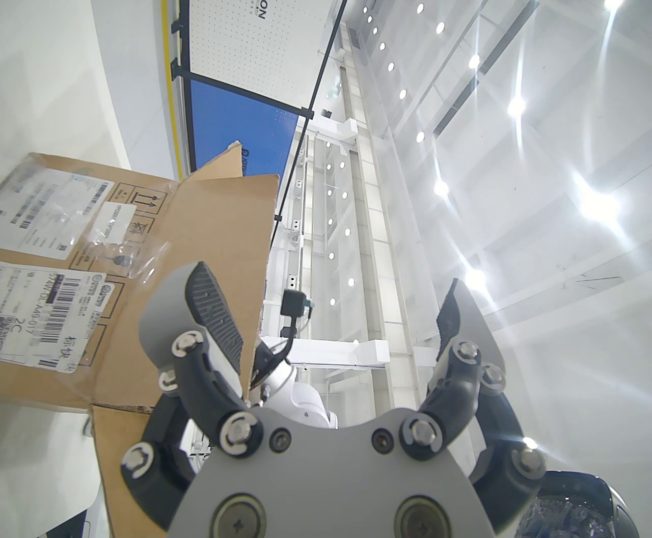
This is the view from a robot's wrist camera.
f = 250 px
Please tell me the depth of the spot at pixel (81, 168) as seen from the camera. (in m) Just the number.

0.24

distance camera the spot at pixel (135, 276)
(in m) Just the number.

0.21

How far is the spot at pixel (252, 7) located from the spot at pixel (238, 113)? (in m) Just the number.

0.79

